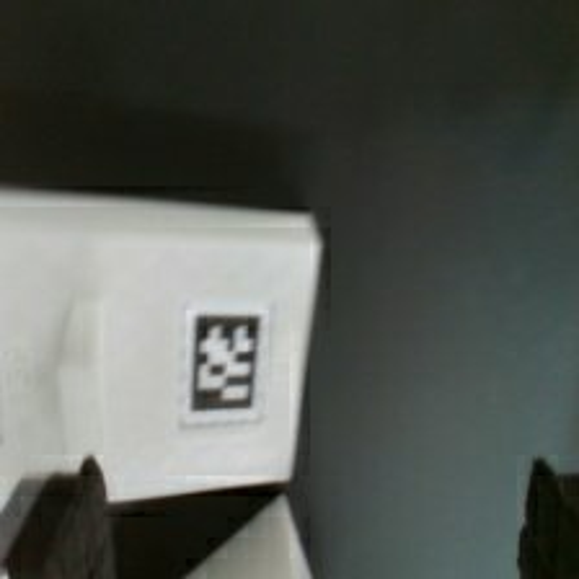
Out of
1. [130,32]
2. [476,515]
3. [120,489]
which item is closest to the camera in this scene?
[130,32]

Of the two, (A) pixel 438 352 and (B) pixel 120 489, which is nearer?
(B) pixel 120 489

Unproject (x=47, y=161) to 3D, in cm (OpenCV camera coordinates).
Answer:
(-6.6, -1.9, 11.1)

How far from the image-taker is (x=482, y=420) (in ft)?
0.597

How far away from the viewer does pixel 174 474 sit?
0.132 metres

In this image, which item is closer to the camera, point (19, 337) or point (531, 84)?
point (19, 337)

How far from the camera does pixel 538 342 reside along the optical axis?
176 millimetres

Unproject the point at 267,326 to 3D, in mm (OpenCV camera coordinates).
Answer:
(-8, 7, 125)

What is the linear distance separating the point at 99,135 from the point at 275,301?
0.055 m

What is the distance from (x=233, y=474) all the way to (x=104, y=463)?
0.131 ft

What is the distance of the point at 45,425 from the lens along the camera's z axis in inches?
4.54

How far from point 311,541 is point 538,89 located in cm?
13.2

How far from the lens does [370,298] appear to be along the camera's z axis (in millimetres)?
149

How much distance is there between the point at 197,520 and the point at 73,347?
0.250 ft

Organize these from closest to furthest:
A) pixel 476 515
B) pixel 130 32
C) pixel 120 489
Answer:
pixel 130 32
pixel 120 489
pixel 476 515

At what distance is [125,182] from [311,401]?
79mm

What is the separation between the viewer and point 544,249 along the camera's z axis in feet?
0.529

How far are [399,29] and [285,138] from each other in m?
0.038

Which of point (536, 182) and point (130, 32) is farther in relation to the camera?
point (536, 182)

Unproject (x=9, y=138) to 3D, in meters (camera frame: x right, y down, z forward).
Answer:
(-0.074, -0.022, 0.107)

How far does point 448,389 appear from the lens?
0.563 ft

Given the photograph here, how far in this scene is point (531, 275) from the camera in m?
0.163

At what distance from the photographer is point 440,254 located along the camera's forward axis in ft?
0.492
